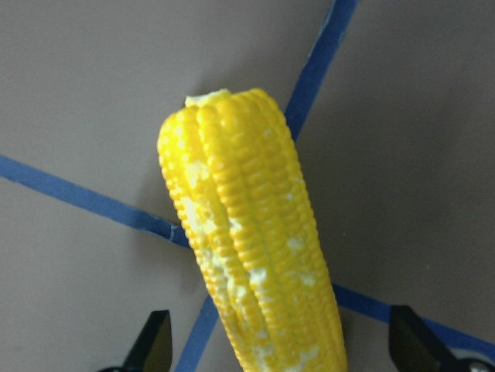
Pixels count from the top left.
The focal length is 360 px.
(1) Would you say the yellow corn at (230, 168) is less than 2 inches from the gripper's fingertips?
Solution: No.
